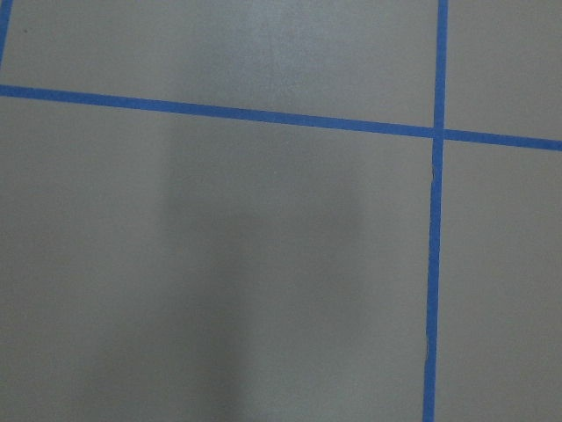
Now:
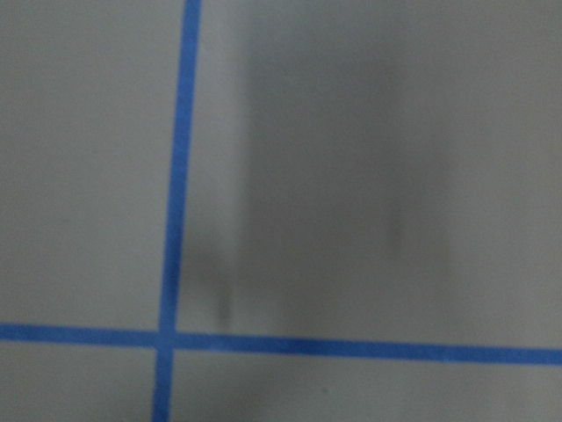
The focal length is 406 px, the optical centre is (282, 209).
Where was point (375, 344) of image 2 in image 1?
out of view
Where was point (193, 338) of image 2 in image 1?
out of view
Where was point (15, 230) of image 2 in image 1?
out of view
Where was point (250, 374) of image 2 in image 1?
out of view
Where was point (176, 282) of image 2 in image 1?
out of view
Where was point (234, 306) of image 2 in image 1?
out of view
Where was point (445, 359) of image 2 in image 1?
out of view
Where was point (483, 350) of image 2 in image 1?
out of view
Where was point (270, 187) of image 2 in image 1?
out of view
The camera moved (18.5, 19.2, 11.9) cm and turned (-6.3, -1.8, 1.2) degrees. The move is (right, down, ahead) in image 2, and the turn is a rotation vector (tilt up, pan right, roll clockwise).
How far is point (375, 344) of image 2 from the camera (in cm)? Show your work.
Same point in image 1: out of view, so can't triangulate
Depth by eye ≈ 25.1 cm
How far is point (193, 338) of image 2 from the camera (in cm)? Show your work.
Same point in image 1: out of view, so can't triangulate
Depth by eye ≈ 24.5 cm
